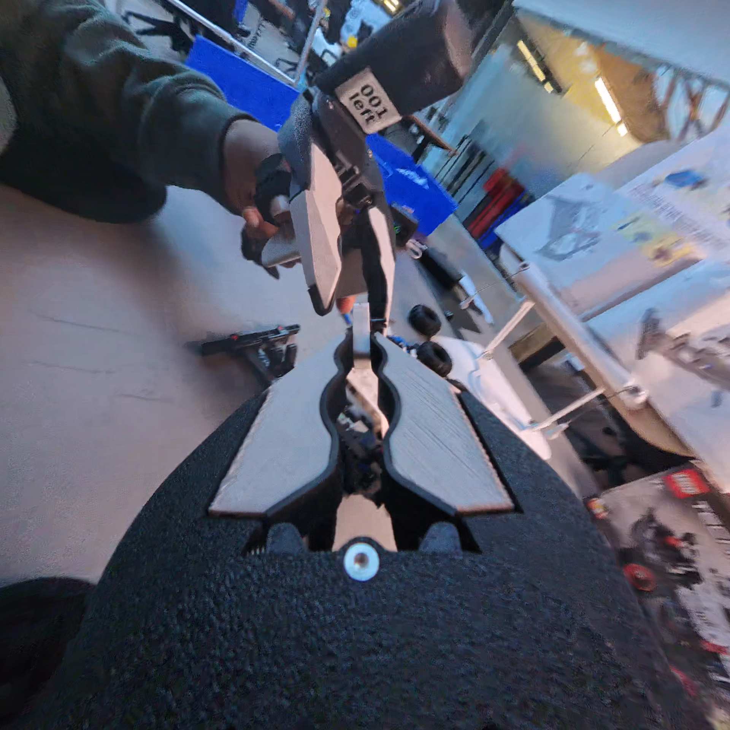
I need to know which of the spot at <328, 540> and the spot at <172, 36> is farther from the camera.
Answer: the spot at <172, 36>
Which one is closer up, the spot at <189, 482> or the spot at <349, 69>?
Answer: the spot at <189, 482>
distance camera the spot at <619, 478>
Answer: 195.8 cm
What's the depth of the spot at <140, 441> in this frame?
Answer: 19.2 cm
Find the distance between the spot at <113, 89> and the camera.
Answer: 23.3 cm
